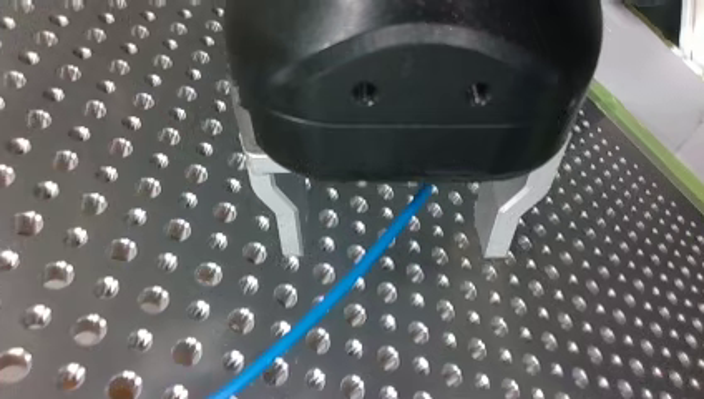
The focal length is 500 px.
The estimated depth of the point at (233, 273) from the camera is 18.0 centimetres.
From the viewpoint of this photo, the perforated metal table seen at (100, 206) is 17.1 centimetres away.
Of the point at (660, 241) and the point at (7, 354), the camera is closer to the point at (7, 354).
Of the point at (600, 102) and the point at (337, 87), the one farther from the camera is the point at (600, 102).
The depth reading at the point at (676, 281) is 32.0 centimetres.
